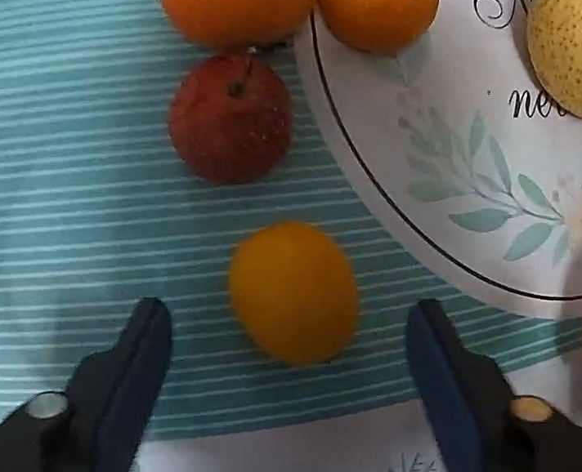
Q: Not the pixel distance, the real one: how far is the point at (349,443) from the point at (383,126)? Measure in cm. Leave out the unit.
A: 9.8
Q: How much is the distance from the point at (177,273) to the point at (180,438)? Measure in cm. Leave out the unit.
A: 4.8
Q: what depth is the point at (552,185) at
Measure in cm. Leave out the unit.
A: 16.5
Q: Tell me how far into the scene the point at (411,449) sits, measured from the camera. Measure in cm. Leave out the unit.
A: 14.3
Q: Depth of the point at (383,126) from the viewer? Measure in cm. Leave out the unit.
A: 15.5
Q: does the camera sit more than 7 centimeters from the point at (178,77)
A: Yes
